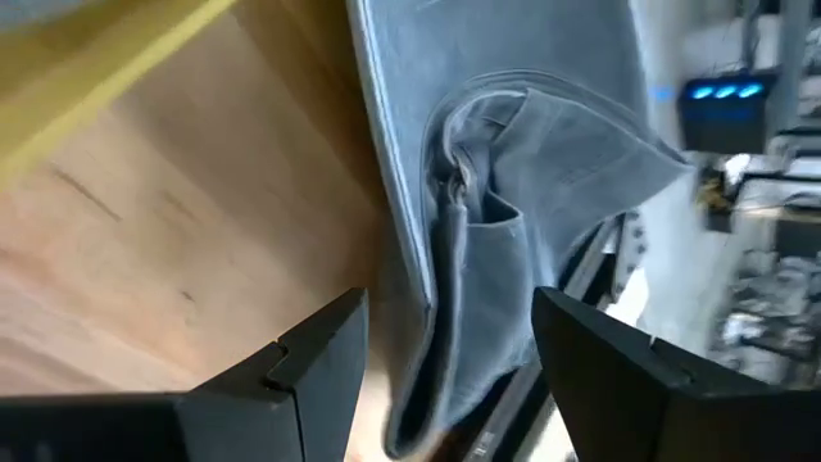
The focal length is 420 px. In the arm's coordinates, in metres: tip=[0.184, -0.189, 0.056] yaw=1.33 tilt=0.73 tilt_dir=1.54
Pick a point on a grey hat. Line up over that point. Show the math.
Grey hat: pixel (513, 193)
Where the gripper would land: (322, 249)
Gap right in the picture ~ 0.092 m
Gap up in the picture ~ 0.018 m
Picture right, in the arm's axes = (cos(yaw), sin(yaw)) = (cos(1.33), sin(1.33)) = (0.238, 0.971)
Picture up, in the arm's axes = (-sin(yaw), cos(yaw)) = (-0.971, 0.238)
Move = gap right * picture right + gap up * picture up = 0.092 * (0.238, 0.971) + 0.018 * (-0.971, 0.238) = (0.004, 0.094) m
Goal = tip + move = (0.184, -0.189) + (0.004, 0.094) = (0.188, -0.095) m
Distance to move = sqrt(0.004**2 + 0.094**2) = 0.094 m
Lined up already (within 0.02 m)? 0.094 >= 0.02, so no
